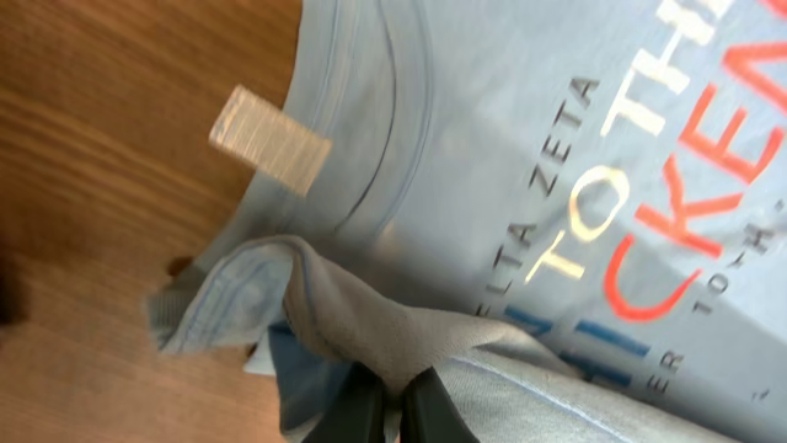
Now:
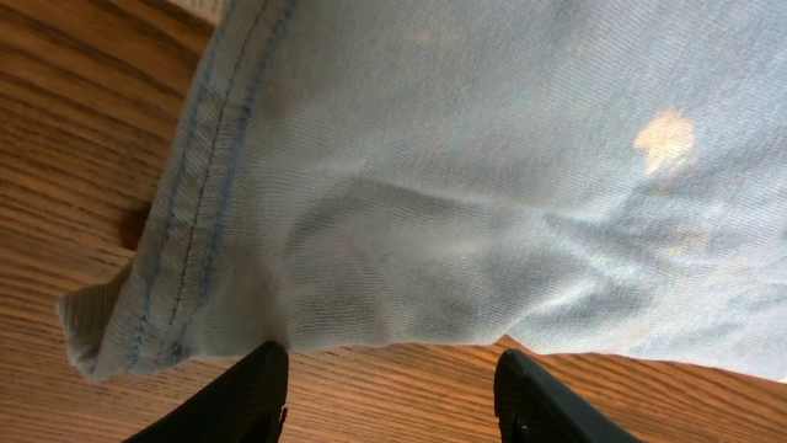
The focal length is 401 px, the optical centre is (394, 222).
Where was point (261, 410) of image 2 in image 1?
on the gripper
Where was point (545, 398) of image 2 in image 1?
on the gripper
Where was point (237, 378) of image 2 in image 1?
on the gripper
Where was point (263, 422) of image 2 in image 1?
on the gripper
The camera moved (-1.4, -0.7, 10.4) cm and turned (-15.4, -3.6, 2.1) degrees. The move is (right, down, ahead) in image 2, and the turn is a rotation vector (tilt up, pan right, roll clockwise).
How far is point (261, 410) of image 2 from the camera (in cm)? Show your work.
Same point in image 1: it moves with the camera, so can't triangulate
Depth by eye ~ 8.0 cm
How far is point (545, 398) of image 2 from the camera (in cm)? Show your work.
Same point in image 1: it moves with the camera, so can't triangulate
Depth by eye ~ 6.8 cm
